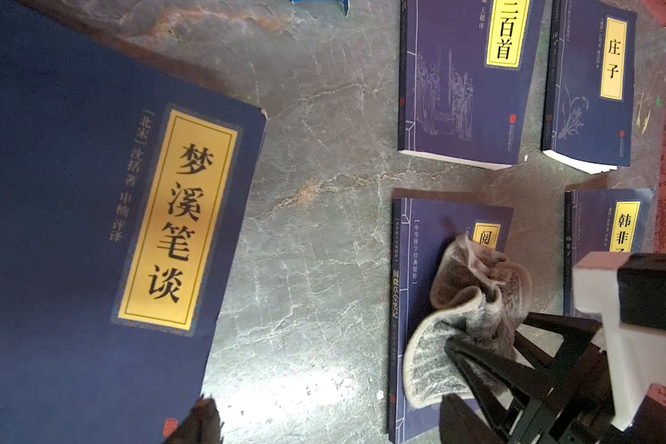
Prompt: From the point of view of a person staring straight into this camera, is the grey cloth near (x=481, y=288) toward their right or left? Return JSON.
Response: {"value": "left"}

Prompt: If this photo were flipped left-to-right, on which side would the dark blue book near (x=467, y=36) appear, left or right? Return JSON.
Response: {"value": "left"}

